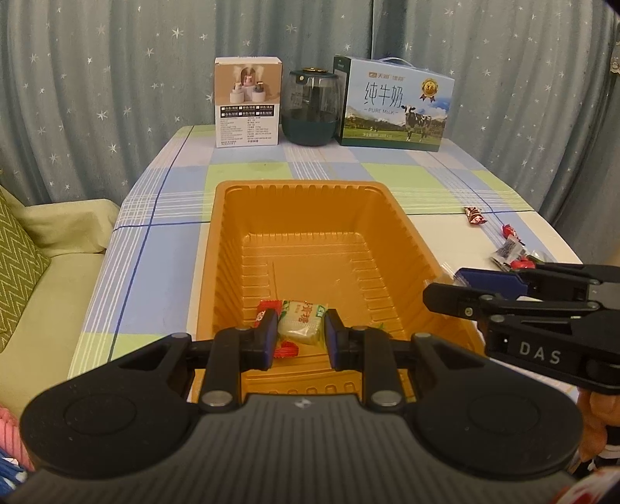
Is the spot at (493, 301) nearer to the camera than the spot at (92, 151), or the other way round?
the spot at (493, 301)
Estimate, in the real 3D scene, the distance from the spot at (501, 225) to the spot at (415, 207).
7.2 inches
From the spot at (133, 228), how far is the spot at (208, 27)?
22.4 inches
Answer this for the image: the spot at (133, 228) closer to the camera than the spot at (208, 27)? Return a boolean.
true
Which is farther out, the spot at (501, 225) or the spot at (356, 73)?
the spot at (356, 73)
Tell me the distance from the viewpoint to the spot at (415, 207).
17.8 inches
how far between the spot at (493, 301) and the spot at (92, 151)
40.6 inches
